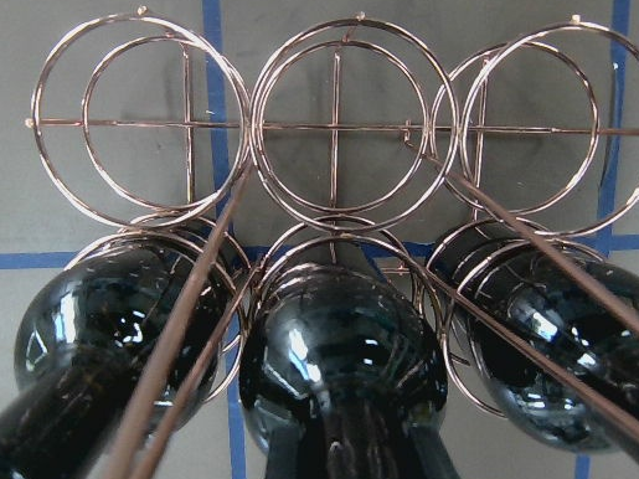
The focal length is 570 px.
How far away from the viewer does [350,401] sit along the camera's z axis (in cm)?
15.6

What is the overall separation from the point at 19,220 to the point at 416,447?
1.002 feet

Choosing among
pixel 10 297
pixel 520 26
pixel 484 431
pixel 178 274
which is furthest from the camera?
pixel 484 431

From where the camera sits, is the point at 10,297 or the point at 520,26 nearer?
the point at 520,26

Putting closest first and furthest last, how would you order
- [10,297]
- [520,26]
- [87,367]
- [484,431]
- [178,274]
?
[87,367], [178,274], [520,26], [10,297], [484,431]

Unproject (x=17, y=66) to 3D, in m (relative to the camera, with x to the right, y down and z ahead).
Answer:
(-0.177, -0.101, 0.334)

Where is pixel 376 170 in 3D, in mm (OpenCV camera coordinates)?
(35, -42, 351)

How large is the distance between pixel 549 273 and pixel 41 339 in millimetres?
183

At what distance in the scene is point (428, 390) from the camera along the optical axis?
0.18 meters

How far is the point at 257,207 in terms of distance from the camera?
1.163ft

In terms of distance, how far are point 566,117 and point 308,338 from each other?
24.8cm

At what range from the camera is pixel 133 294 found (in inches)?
7.75

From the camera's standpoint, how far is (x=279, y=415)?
173mm

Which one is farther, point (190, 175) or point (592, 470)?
point (592, 470)

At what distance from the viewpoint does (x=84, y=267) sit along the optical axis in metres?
0.20

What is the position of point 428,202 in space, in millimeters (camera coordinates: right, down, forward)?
(67, -23, 355)

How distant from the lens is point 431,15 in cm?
33.3

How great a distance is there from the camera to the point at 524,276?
0.731 ft

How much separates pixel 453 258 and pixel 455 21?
14.4cm

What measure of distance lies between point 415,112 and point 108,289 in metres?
0.22

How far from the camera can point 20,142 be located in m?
0.34

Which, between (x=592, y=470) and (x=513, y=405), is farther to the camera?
(x=592, y=470)

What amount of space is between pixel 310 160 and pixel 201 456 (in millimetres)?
214
